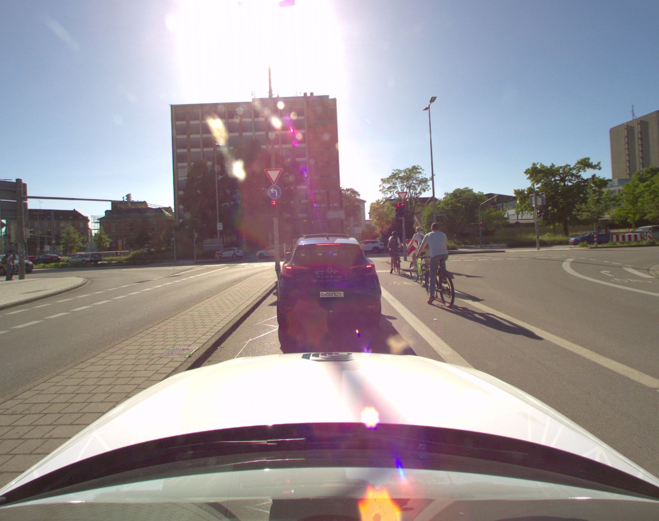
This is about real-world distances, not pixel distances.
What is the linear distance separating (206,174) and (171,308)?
47.9 m

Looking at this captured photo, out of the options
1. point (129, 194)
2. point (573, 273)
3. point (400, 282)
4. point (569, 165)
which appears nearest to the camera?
point (400, 282)

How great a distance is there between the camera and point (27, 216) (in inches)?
760

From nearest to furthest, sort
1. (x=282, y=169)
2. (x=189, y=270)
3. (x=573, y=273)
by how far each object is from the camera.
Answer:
(x=573, y=273), (x=282, y=169), (x=189, y=270)

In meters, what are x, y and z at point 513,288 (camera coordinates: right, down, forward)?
(5.07, 0.74, 8.80)

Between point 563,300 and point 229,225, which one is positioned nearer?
point 563,300

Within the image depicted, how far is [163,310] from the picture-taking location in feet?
22.8

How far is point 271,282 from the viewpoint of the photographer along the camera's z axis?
10.1m

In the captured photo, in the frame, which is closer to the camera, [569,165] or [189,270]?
[189,270]

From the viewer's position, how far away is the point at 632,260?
44.5 ft

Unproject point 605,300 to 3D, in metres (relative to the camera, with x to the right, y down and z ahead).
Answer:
(6.13, 0.86, 7.13)

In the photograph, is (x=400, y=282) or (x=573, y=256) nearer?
(x=400, y=282)

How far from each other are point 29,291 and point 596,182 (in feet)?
192

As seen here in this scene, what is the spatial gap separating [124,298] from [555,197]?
172ft

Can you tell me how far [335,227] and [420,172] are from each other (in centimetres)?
2120

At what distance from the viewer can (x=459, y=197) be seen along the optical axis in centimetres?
4323

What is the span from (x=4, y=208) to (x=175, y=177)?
211 ft

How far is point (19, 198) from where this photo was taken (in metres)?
18.5

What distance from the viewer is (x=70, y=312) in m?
7.30

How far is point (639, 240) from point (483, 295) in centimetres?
2846

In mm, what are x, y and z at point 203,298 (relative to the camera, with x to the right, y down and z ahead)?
(-3339, 982, 8187)

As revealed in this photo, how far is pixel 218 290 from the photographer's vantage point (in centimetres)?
940

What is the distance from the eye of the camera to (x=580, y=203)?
139 feet
